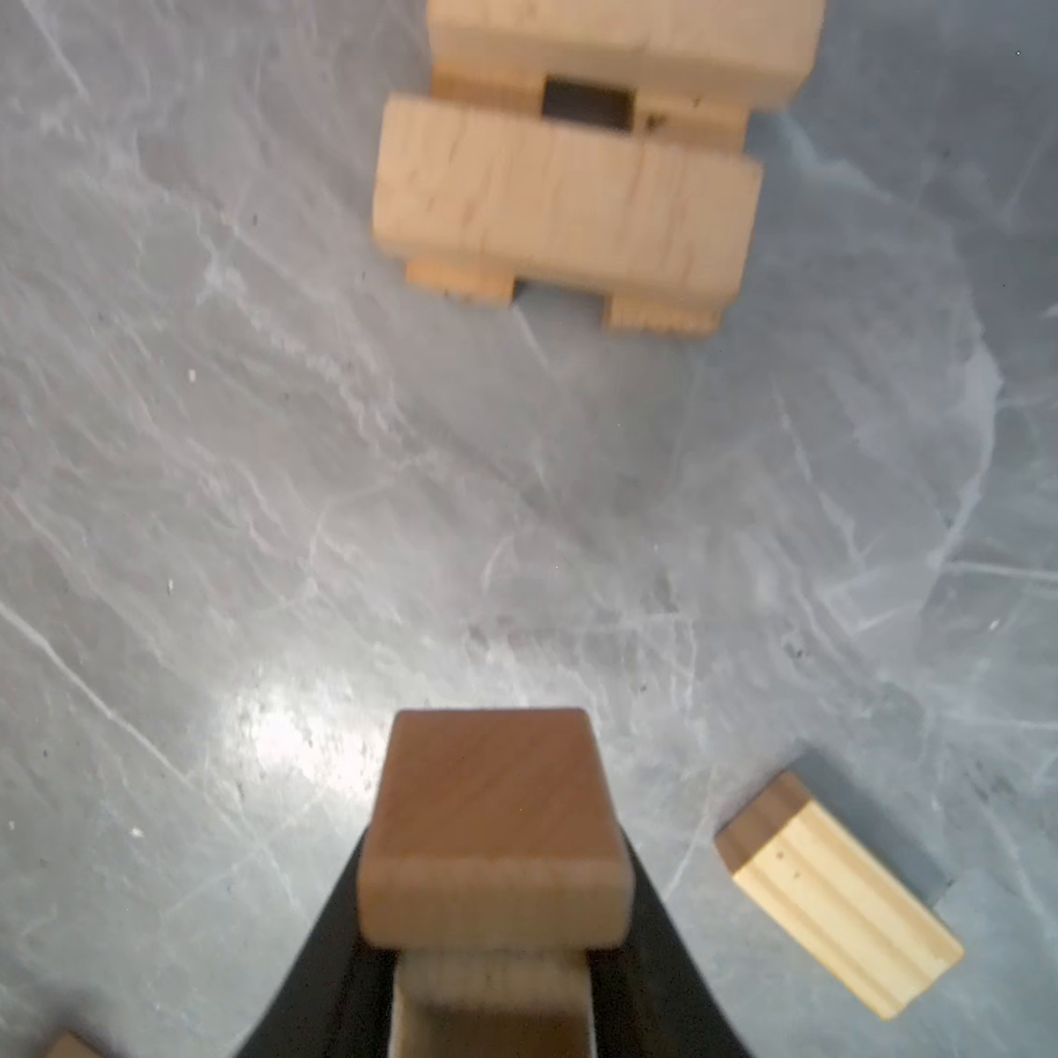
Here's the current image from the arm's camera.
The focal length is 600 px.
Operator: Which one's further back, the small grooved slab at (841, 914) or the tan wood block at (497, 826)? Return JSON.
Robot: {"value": "small grooved slab"}
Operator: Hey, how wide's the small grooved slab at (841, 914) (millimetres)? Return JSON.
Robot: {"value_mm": 29}
